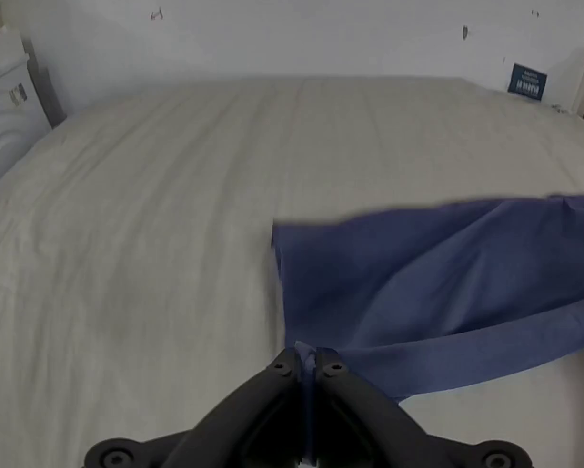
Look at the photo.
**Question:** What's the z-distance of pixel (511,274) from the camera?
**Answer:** about 18 cm

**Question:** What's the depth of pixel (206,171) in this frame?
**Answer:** about 36 cm

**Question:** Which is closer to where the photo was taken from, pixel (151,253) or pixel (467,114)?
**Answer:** pixel (151,253)

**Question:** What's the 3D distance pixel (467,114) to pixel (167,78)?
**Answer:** about 93 cm

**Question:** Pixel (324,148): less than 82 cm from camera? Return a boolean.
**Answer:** true

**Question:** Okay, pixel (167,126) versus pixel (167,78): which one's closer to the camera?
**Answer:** pixel (167,126)

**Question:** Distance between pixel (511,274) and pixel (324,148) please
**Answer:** about 29 cm

